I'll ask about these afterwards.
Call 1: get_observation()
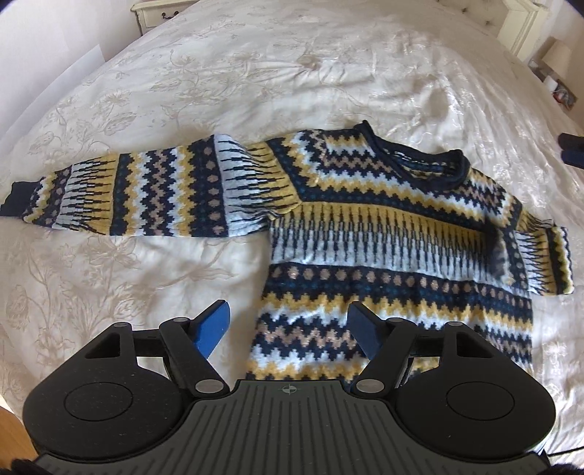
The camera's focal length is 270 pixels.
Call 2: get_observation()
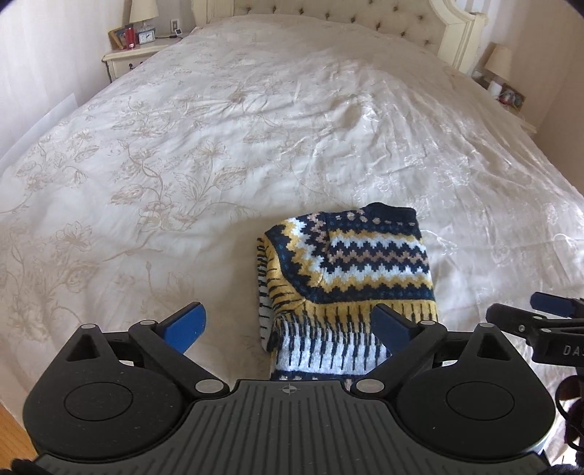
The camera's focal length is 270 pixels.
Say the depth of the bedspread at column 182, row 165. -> Roughly 427 mm.
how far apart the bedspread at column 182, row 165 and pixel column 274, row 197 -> Roughly 174 mm.
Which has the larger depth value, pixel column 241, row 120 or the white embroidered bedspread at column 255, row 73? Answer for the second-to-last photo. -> The white embroidered bedspread at column 255, row 73.
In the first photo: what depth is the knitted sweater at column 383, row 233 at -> Roughly 302 mm.
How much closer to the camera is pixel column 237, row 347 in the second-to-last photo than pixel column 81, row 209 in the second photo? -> 102 mm.
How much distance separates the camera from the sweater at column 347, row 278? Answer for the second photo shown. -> Roughly 304 mm.
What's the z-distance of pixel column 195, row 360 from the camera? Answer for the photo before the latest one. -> Roughly 72 mm.
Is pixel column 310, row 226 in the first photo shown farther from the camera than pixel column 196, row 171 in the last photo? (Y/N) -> N.
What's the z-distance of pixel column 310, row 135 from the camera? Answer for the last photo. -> Roughly 514 mm.
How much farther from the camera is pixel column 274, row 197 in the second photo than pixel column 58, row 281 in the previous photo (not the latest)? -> 185 mm.
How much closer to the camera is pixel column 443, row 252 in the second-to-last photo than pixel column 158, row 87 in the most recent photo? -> 299 mm.
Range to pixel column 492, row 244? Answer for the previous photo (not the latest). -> Roughly 311 mm.
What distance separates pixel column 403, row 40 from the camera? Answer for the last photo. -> Roughly 1131 mm.
